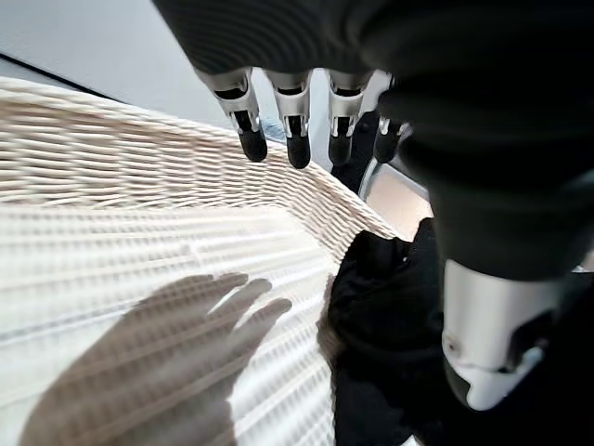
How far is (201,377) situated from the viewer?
13.3cm

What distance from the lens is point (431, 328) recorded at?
17.2cm

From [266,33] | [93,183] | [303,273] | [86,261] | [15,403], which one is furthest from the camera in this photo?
[303,273]

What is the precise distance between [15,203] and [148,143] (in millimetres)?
79

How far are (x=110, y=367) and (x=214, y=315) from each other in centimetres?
5.3

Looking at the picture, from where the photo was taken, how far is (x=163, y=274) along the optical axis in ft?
0.542

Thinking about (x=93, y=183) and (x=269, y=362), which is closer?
(x=269, y=362)

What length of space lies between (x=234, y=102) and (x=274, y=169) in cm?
17.6

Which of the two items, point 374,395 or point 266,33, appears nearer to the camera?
point 266,33

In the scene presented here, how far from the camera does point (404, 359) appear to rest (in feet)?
0.555

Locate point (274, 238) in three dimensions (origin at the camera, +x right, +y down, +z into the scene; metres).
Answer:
(-0.025, -0.001, 0.251)

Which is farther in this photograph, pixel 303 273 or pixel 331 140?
pixel 303 273

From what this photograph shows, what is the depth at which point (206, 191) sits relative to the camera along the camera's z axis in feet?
0.787

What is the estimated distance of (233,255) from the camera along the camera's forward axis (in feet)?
0.682

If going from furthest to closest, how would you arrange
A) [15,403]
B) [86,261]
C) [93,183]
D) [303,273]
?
[303,273]
[93,183]
[86,261]
[15,403]

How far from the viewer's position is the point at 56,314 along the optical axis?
0.401 feet

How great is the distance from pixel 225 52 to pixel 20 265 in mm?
134

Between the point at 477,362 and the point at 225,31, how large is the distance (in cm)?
10.0

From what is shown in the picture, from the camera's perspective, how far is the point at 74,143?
0.167m

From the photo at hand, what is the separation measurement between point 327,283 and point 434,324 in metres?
0.091

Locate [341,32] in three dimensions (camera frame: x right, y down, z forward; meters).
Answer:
(0.007, -0.040, 0.057)

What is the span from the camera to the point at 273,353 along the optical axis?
162 millimetres

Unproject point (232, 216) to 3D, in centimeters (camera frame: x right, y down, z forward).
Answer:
(-5.8, -1.9, 23.9)
